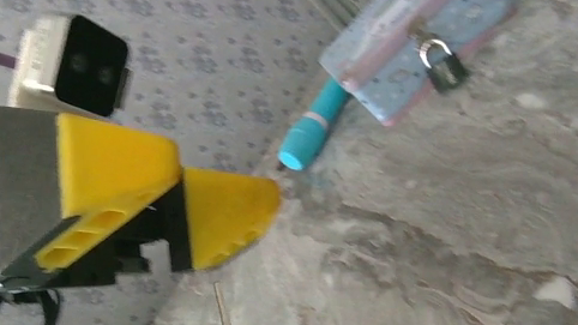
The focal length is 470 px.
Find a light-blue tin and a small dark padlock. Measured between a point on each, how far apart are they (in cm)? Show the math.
Light-blue tin: pixel (407, 24), depth ≈ 45.7 cm
Small dark padlock: pixel (439, 61), depth ≈ 46.1 cm
Gap across the image ≈ 4.9 cm
Depth gap = 46.1 - 45.7 = 0.4 cm
Straight-line distance = √(gap across the image² + depth gap²) = √(4.9² + 0.4²) = 4.9 cm
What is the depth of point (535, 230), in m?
0.303
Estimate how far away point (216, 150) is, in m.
0.779
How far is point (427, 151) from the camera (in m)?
0.439
